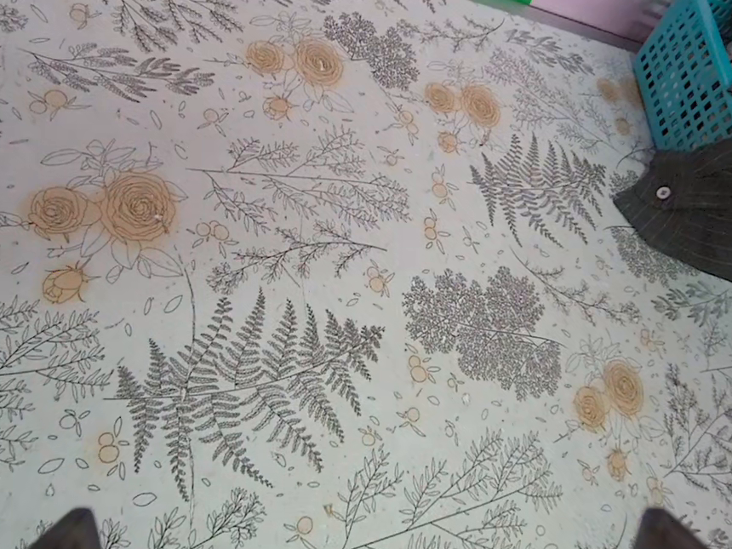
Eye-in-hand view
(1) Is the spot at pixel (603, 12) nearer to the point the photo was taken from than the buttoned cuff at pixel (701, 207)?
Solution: No
